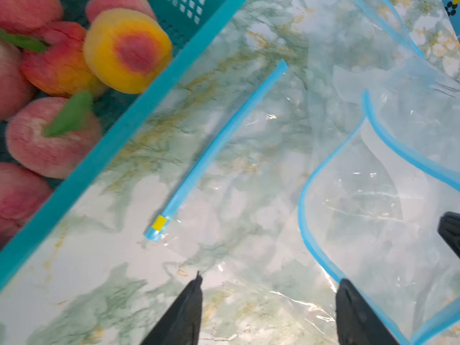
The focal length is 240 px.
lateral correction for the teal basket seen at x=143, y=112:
Left.
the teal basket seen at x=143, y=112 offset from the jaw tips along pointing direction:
11.9 centimetres.
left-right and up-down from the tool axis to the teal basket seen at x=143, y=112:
Left 9.4 centimetres, up 3.0 centimetres.
